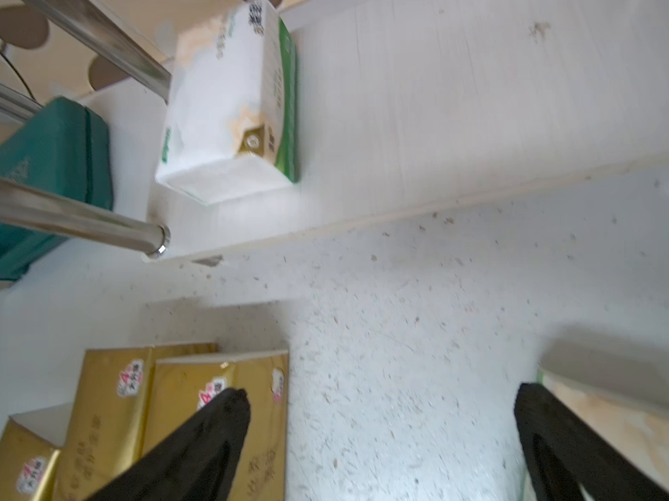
What is the distance that the fingertips are from the white tissue box located at (228, 132) in millimeters? Return JSON. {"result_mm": 190}
